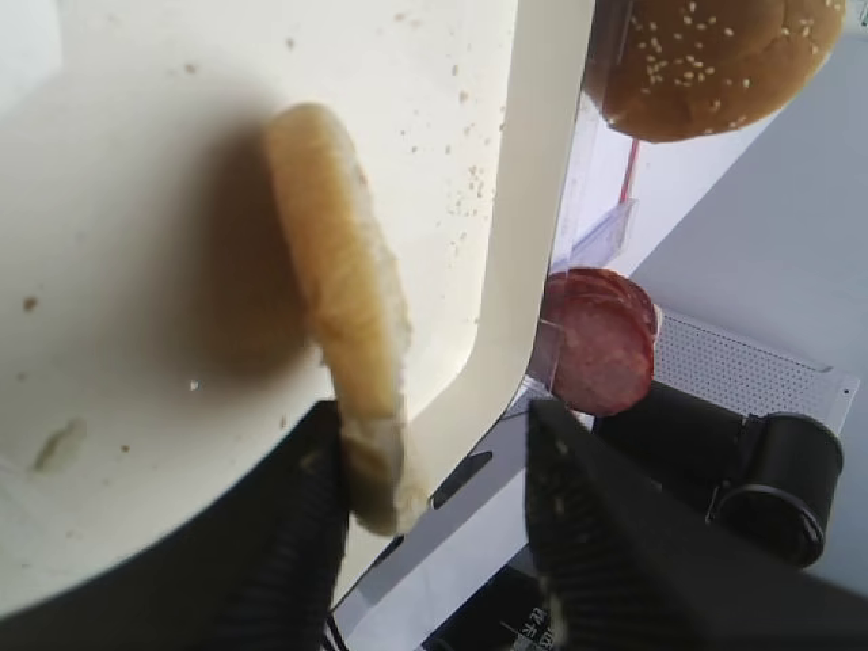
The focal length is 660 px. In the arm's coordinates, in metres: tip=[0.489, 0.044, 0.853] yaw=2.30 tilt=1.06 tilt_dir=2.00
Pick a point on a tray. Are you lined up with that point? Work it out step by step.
Tray: pixel (158, 372)
Going straight down, the gripper lands at: (190, 336)
Gap right in the image ≈ -0.010 m
Gap up in the image ≈ -0.003 m
Image right, in the arm's axes = (cos(yaw), sin(yaw)) = (cos(2.30), sin(2.30)) = (-0.666, 0.746)
Image up, in the arm's axes = (-sin(yaw), cos(yaw)) = (-0.746, -0.666)
Move = gap right × image right + gap up × image up = -0.010 × (-0.666, 0.746) + (-0.003) × (-0.746, -0.666) = (0.009, -0.005) m
New position = tip + move = (0.489, 0.044) + (0.009, -0.005) = (0.498, 0.039) m
Length of the move = √(0.009² + (-0.005)²) = 0.010 m
Lined up (within 0.02 m)? 0.010 < 0.02, so yes
